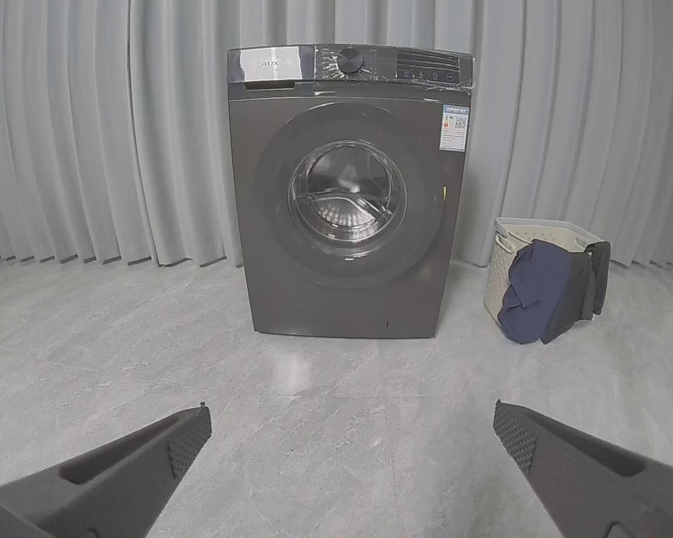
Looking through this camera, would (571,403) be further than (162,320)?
No

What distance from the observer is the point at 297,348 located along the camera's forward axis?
949 millimetres

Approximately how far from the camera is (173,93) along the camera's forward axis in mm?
1059

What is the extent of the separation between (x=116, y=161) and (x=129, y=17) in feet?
2.142

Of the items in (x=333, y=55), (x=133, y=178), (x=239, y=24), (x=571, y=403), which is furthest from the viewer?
(x=133, y=178)

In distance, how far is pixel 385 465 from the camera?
1.970 feet

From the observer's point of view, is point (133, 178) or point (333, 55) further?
point (133, 178)

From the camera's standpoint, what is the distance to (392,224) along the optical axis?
777mm

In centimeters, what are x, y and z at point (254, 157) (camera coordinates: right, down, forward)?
(-20.7, -27.8, 72.3)

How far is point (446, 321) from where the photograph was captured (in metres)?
1.067

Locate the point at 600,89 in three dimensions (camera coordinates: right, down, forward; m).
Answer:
(1.264, -0.854, 1.010)

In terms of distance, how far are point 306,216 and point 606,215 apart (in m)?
1.659

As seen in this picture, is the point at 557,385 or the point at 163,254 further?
the point at 163,254

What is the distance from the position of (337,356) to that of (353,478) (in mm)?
388

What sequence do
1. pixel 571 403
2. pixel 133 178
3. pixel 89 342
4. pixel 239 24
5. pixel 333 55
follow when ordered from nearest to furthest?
pixel 333 55 < pixel 571 403 < pixel 89 342 < pixel 239 24 < pixel 133 178

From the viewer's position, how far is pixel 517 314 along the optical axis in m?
0.863

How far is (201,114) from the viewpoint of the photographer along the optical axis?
1170 millimetres

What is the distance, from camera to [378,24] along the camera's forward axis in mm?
963

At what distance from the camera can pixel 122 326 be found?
100.3cm

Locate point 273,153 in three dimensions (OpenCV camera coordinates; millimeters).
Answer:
(-152, -275, 687)

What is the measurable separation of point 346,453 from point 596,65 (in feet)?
6.162

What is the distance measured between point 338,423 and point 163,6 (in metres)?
1.665

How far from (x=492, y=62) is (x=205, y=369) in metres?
1.584
